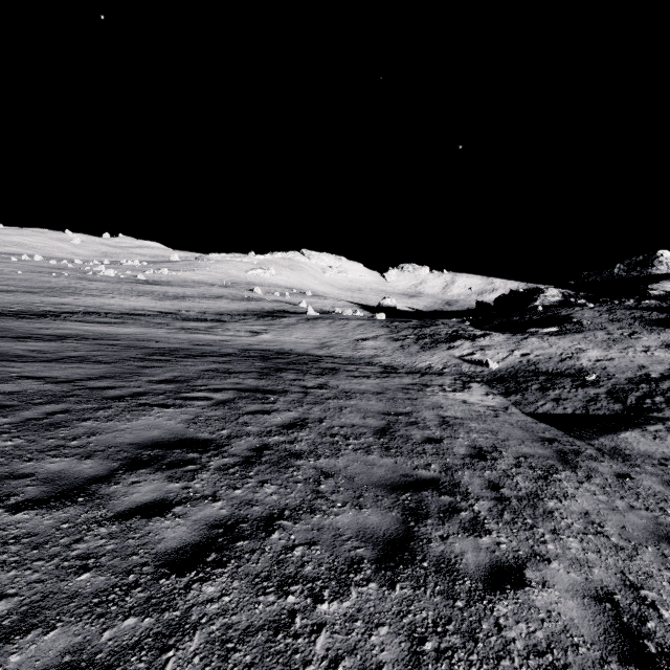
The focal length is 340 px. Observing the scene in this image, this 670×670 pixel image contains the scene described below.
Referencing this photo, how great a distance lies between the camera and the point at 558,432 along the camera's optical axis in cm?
1042

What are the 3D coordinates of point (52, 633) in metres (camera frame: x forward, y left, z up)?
(2.46, 2.07, -2.20)

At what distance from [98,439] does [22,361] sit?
7.14 metres

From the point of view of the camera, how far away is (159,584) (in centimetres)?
299

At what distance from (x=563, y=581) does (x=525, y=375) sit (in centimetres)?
1707

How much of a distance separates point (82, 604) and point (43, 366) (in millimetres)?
9756

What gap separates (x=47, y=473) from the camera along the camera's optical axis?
4516 mm

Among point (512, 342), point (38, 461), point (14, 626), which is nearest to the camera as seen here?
point (14, 626)

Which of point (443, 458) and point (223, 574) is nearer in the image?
point (223, 574)

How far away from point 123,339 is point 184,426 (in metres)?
12.9

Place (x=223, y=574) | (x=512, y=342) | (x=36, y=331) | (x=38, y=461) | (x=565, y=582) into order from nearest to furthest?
1. (x=223, y=574)
2. (x=565, y=582)
3. (x=38, y=461)
4. (x=36, y=331)
5. (x=512, y=342)

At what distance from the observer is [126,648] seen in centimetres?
242

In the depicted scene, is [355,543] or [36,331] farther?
[36,331]

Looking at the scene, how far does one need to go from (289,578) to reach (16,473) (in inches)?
157

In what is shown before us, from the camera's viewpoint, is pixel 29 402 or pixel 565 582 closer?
pixel 565 582

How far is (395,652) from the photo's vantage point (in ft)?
8.64

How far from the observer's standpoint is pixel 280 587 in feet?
10.2

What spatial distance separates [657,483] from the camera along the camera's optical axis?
726 cm

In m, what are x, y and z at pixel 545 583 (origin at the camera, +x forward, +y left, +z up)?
(3.59, -2.26, -2.66)

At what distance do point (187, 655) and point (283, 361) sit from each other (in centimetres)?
1356

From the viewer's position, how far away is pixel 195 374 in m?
11.2

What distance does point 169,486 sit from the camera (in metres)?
4.57

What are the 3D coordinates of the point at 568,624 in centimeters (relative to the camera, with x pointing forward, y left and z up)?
(311, -217, -268)
